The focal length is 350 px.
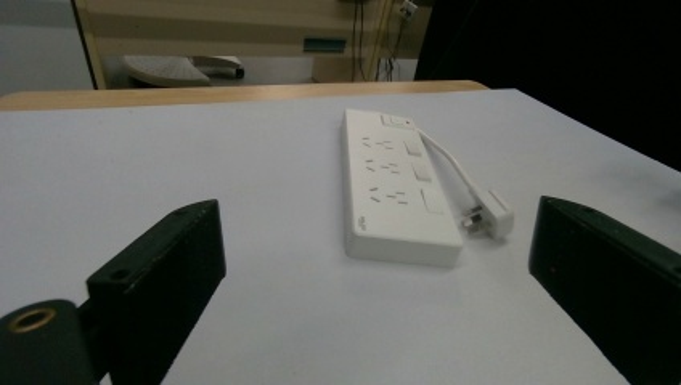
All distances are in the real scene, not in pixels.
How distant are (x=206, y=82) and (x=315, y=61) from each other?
0.808 metres

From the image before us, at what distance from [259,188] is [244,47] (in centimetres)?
134.9

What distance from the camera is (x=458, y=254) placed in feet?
0.869

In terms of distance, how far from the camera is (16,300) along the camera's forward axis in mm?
195

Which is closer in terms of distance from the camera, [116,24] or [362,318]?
[362,318]

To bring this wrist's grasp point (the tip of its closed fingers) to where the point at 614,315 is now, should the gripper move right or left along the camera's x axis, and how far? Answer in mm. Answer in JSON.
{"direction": "right", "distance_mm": 48}

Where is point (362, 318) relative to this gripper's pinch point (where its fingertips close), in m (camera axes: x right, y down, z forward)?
(0.004, 0.073, 0.110)

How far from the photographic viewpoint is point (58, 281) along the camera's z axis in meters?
0.208

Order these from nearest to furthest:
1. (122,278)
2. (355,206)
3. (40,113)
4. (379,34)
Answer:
(122,278) < (355,206) < (40,113) < (379,34)

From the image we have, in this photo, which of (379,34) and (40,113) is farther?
(379,34)

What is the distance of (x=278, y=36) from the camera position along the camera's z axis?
1.492 metres

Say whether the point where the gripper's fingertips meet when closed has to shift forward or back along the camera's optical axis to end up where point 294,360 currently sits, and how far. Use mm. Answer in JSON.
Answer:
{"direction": "forward", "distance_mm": 82}

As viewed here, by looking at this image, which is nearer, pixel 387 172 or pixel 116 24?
pixel 387 172

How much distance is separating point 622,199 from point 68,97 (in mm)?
677

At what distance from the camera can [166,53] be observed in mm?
1354

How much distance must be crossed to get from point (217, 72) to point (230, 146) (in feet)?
6.422

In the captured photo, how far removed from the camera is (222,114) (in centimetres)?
40.5

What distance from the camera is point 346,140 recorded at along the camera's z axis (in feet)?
1.187

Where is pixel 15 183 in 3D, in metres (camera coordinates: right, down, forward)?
(-0.250, -0.007, 0.265)

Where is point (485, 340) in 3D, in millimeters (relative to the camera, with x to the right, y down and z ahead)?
(94, 96, 225)

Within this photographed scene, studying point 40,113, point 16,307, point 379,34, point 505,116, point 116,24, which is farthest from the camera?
point 379,34

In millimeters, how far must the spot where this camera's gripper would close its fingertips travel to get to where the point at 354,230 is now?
141

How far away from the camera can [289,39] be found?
1520 millimetres

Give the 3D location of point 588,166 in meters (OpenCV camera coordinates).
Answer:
(0.337, -0.036, 0.470)

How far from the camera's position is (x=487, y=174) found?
0.403m

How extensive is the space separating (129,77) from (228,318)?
6.589 feet

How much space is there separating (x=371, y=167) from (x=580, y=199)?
0.842 feet
